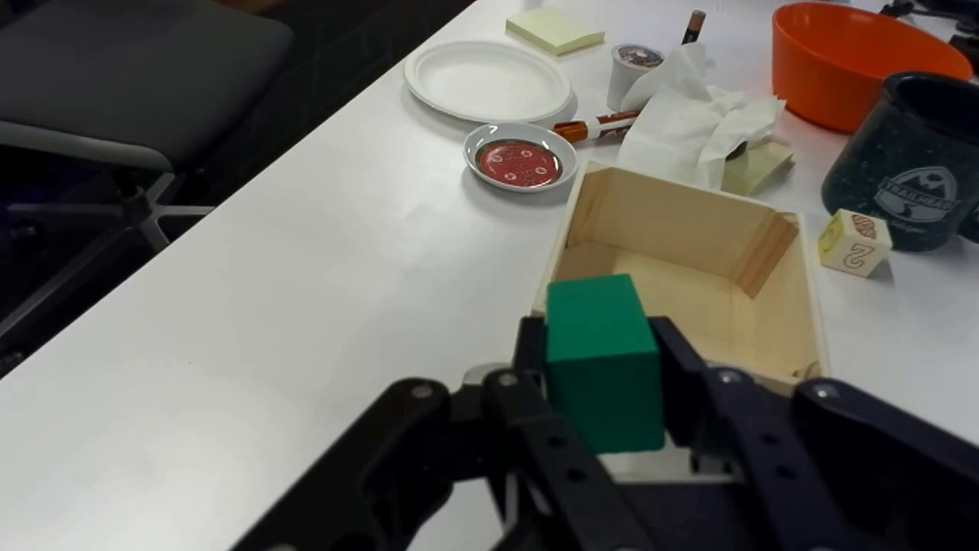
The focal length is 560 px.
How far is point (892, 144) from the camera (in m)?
0.377
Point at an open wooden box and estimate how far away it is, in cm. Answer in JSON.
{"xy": [672, 211], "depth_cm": 34.5}
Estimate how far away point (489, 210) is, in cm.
39.2
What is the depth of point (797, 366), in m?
0.263
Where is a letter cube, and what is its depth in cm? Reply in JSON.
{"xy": [852, 244], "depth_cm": 37.0}
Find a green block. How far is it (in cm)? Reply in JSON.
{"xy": [605, 360], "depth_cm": 14.3}
